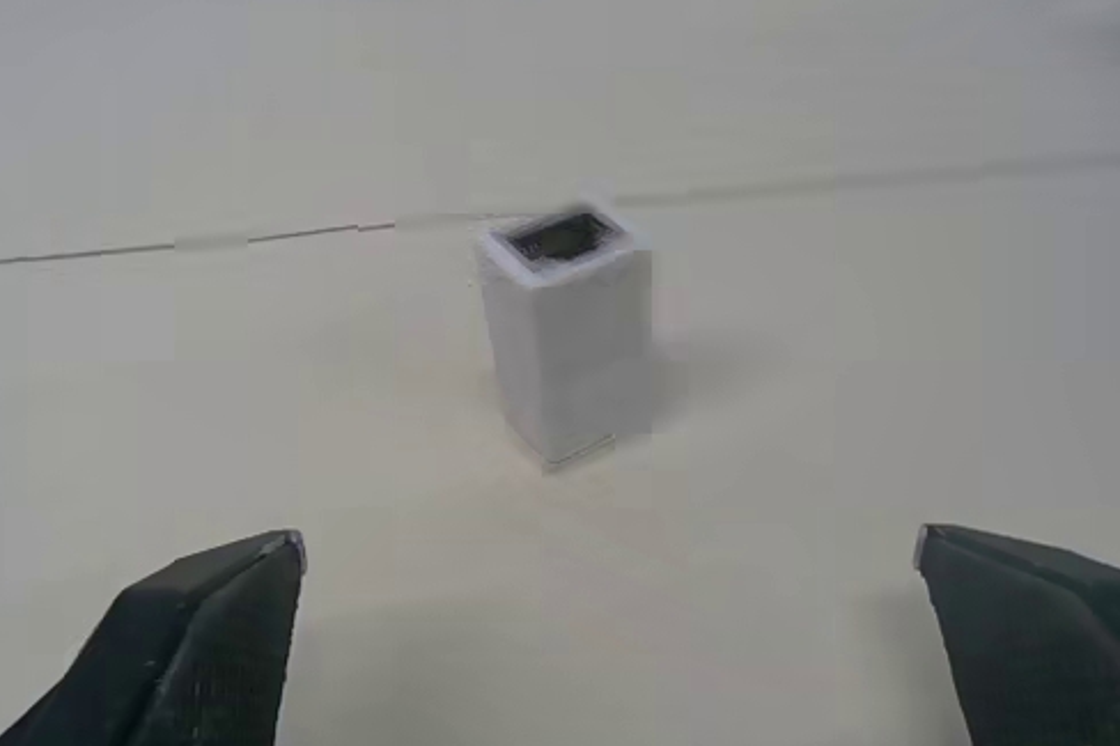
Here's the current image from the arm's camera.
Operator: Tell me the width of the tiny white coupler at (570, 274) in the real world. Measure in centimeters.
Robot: I'd put it at 2.5 cm.
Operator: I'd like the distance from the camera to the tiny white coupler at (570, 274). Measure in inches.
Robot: 4.9 in.
